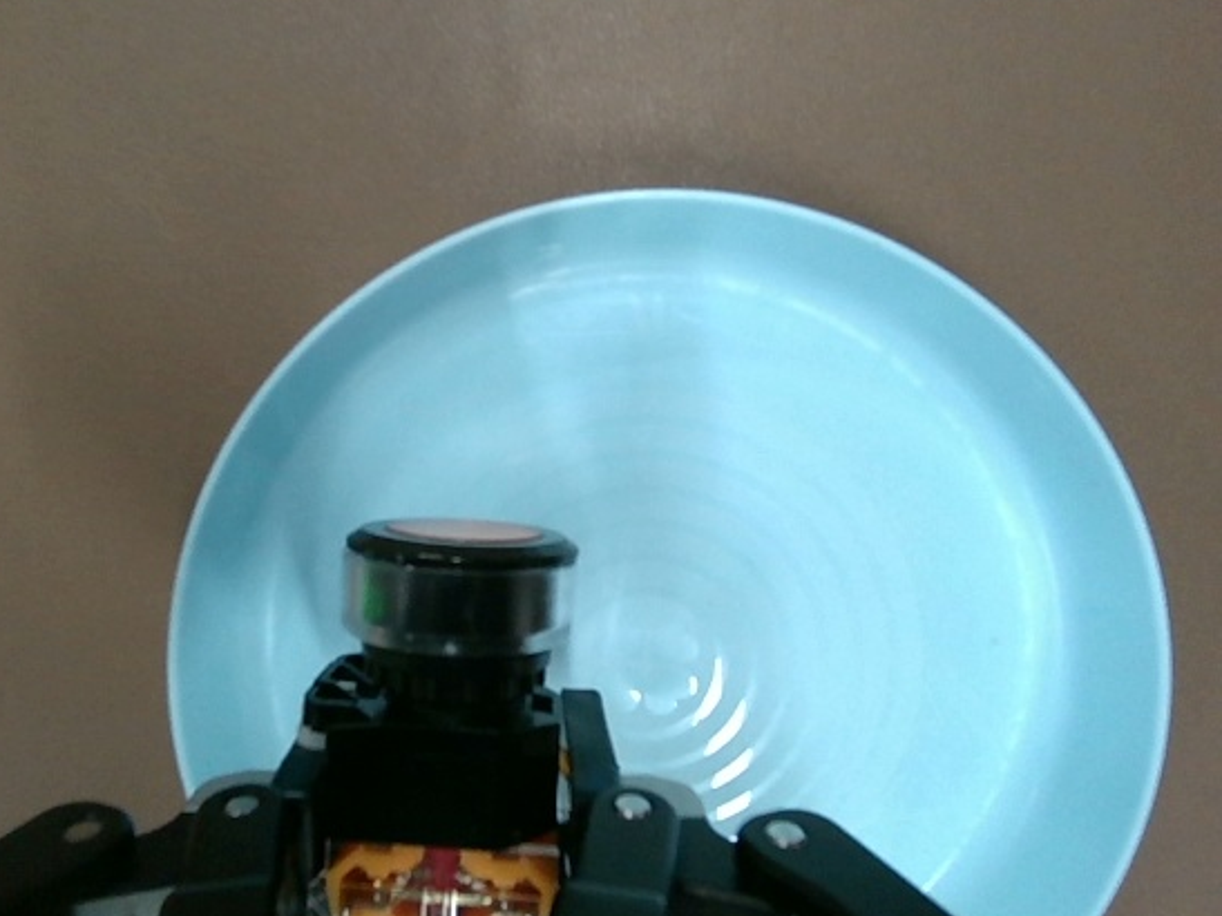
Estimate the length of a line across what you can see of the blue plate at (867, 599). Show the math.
Real size ≈ 17.1 cm
Edge pixels: (230, 441), (1167, 640)
Size in the image = √((1167 - 230)² + (640 - 441)²) = 958 px
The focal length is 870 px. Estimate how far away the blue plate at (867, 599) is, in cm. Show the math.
Distance = focal length · real size / size in the image = 870 · 17.1 / 958 = 15.5 cm
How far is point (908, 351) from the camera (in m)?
0.16
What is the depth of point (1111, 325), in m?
0.17
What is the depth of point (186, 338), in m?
0.18
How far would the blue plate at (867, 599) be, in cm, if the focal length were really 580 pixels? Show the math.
Distance = focal length · real size / size in the image = 580 · 17.1 / 958 = 10.4 cm
